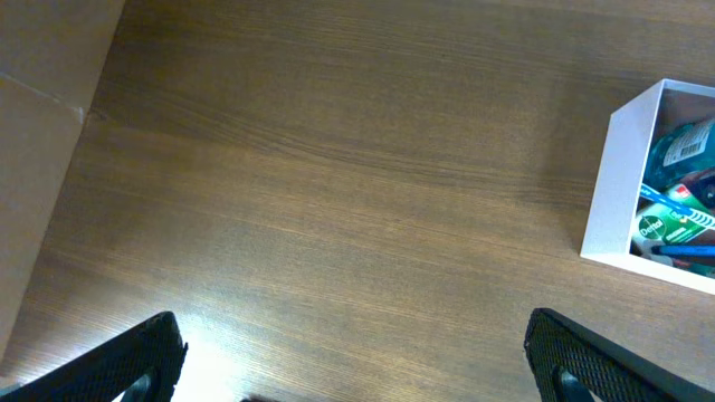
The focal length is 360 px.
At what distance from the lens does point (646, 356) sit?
16.19 inches

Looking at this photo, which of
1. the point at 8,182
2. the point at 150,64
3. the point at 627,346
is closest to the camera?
the point at 627,346

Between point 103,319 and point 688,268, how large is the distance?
74.6cm

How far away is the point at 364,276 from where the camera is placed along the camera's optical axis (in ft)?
1.523

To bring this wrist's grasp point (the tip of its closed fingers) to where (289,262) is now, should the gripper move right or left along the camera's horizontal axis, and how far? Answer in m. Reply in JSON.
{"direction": "left", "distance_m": 0.090}

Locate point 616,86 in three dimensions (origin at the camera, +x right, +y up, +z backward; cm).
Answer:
(33.5, 15.0, -46.7)

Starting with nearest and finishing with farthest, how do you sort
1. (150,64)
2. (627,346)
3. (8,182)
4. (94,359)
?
(94,359), (627,346), (8,182), (150,64)

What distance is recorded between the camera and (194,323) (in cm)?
48.1

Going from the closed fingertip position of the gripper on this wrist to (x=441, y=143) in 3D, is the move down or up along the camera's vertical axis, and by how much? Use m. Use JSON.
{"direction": "up", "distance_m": 0.111}

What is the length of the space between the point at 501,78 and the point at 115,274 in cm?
59.9

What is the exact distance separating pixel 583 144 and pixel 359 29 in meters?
0.344

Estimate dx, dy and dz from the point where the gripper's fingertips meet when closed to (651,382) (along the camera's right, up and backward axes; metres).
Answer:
(0.048, 0.004, 0.037)

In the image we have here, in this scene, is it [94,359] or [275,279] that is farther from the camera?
[275,279]

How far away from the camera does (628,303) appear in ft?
1.386

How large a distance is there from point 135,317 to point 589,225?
601 mm

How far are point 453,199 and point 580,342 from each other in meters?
0.402

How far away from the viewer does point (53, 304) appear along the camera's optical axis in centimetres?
51.1

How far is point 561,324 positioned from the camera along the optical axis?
0.268 ft

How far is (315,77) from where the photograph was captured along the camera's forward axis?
1.709ft

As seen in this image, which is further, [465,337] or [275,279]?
[275,279]

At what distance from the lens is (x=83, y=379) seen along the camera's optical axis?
0.205 feet

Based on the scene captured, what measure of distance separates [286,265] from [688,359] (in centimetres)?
48.3

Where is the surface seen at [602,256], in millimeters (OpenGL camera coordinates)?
(266, -60, -393)

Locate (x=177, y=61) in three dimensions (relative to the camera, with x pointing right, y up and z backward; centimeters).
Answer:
(-28.0, 21.5, -55.4)

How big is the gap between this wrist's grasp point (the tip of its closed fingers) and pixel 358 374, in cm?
39.3

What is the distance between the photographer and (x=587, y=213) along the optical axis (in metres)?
0.445

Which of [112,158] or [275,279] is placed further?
[112,158]
